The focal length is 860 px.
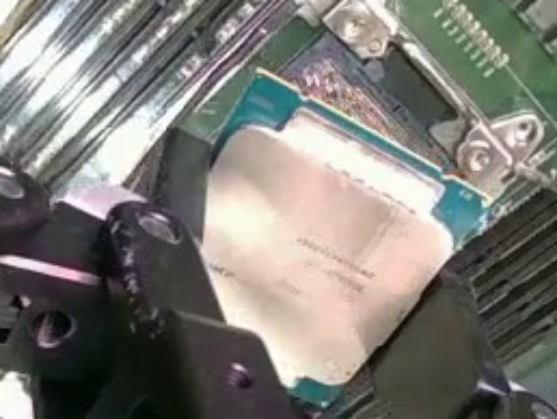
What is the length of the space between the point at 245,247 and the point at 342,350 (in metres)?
0.028

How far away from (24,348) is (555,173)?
16.0 centimetres

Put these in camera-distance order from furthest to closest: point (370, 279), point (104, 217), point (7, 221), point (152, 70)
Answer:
point (152, 70)
point (370, 279)
point (104, 217)
point (7, 221)

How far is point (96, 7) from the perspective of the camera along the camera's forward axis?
20.4 centimetres

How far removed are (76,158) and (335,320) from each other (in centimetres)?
9.8

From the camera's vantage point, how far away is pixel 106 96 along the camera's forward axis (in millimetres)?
214

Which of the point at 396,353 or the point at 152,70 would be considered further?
the point at 152,70

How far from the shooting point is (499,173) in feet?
0.733

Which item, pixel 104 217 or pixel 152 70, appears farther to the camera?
pixel 152 70

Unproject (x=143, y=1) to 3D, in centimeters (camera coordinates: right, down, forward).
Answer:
(-3.2, -4.9, 20.5)

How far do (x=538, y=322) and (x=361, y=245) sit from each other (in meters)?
0.117

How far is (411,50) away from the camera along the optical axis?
20.7cm

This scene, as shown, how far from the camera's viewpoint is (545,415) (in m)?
0.124

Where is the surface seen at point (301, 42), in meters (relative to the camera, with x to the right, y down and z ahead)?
(0.005, -0.040, 0.209)

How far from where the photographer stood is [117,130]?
0.716 feet

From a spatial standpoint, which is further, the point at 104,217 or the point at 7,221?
the point at 104,217

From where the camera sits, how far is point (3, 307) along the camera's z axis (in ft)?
0.339

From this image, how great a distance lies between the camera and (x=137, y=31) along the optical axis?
20.7 centimetres

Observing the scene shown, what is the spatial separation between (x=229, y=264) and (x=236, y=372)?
0.197ft

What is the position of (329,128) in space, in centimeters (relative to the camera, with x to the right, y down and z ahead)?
(0.8, -1.3, 14.0)

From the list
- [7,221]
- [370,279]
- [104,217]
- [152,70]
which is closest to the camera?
[7,221]

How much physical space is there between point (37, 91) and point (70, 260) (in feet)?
0.373

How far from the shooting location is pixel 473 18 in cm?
20.7
